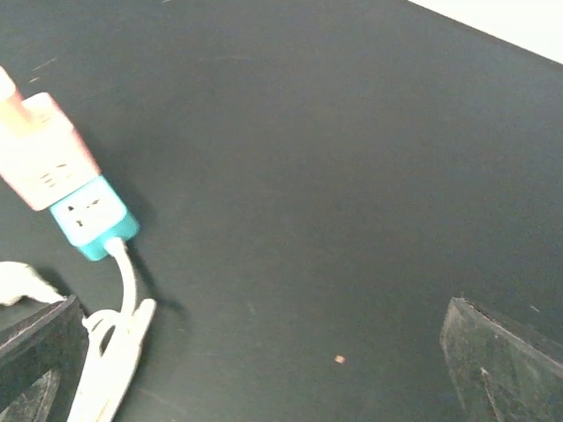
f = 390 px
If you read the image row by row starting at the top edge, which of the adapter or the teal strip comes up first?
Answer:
The adapter
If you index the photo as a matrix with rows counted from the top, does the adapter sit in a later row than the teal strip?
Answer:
No
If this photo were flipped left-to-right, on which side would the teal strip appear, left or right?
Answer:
Right
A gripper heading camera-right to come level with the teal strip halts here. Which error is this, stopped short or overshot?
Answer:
Overshot
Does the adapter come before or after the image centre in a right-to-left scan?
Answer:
After
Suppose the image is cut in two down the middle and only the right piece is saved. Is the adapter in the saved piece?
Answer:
No
